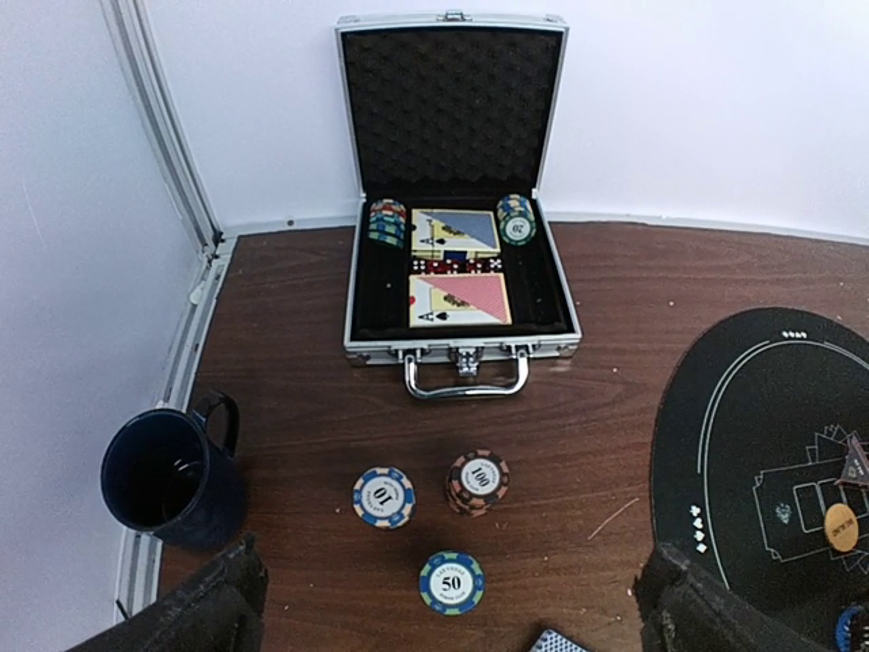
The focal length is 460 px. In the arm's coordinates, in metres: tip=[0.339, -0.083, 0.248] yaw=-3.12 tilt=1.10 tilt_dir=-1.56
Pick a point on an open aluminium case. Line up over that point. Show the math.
Open aluminium case: pixel (454, 103)
Where the gripper would land: (441, 625)
Offset right in the image: about 0.003 m
Offset up in the image: about 0.413 m
Image right, in the arm's axes = (cos(yaw), sin(yaw)) = (cos(-3.12), sin(-3.12)) = (-1.000, -0.022)
Image up, in the arm's axes = (-sin(yaw), cos(yaw)) = (0.022, -1.000)
Move = offset right * image right + offset up * image up = 0.003 * (-1.000, -0.022) + 0.413 * (0.022, -1.000) = (0.006, -0.413) m
Target = tip + move = (0.339, -0.083) + (0.006, -0.413) = (0.345, -0.496) m
Length of the move = sqrt(0.006^2 + (-0.413)^2) = 0.413 m
Lined up before moving (within 0.02 m)? 0.413 >= 0.02, so no
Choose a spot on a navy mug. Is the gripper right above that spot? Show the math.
Navy mug: pixel (170, 476)
Where the gripper would land: (441, 625)
Offset right in the image: about -0.223 m
Offset up in the image: about 0.090 m
Image right, in the arm's axes = (cos(yaw), sin(yaw)) = (cos(-3.12), sin(-3.12)) = (-1.000, -0.022)
Image up, in the arm's axes = (-sin(yaw), cos(yaw)) = (0.022, -1.000)
Move = offset right * image right + offset up * image up = -0.223 * (-1.000, -0.022) + 0.090 * (0.022, -1.000) = (0.225, -0.085) m
Target = tip + move = (0.339, -0.083) + (0.225, -0.085) = (0.564, -0.168) m
Length of the move = sqrt(0.225^2 + (-0.085)^2) = 0.241 m
Lined up (within 0.02 m)? 0.241 >= 0.02, so no
